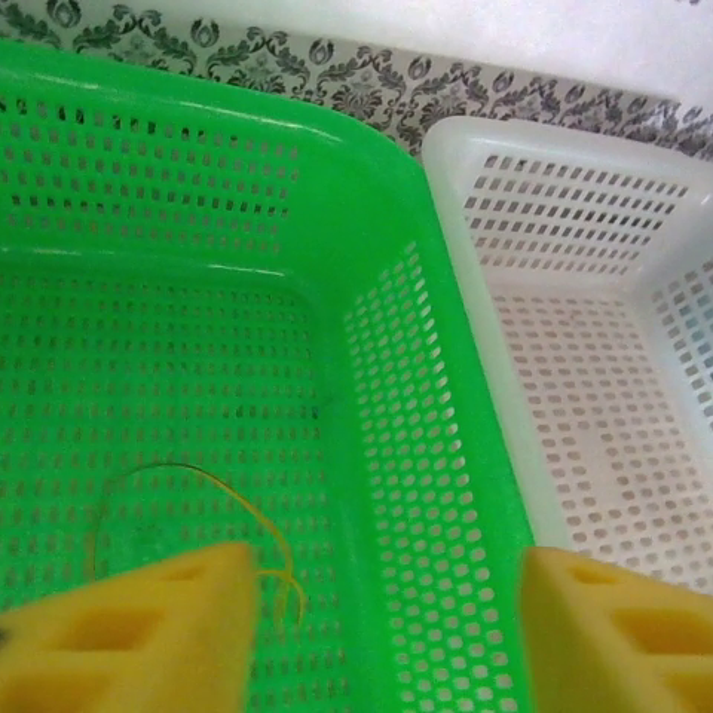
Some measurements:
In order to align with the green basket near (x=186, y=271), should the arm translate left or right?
left
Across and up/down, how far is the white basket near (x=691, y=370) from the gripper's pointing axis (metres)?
right by 0.216 metres, down by 0.115 metres
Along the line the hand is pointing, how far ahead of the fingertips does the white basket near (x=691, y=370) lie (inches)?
11.8 inches
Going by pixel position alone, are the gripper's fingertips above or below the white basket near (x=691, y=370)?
below
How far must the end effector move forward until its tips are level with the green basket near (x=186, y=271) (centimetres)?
23.4 centimetres
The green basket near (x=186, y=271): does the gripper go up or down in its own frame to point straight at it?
down
